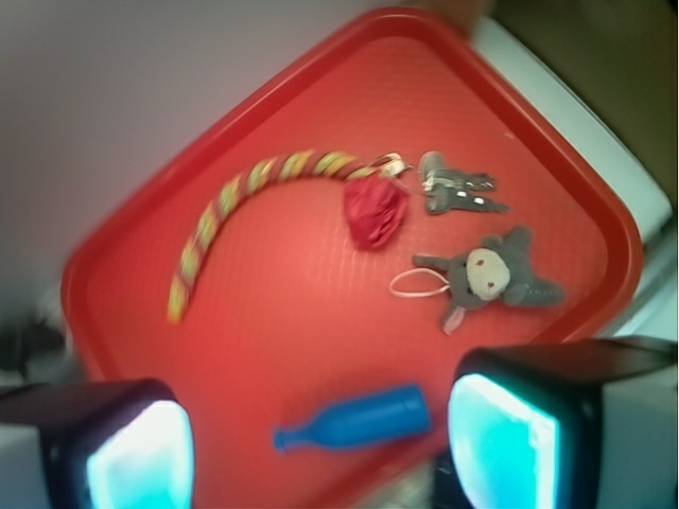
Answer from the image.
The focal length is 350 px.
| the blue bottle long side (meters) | 0.115 |
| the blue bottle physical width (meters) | 0.032 |
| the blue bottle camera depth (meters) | 0.231 |
